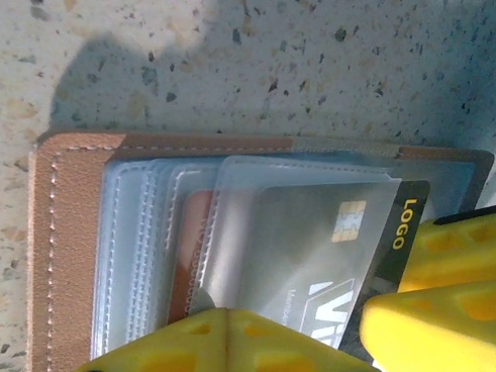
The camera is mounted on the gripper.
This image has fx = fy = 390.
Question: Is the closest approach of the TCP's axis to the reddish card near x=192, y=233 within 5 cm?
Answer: Yep.

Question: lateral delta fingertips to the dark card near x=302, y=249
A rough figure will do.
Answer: 2 cm right or so.

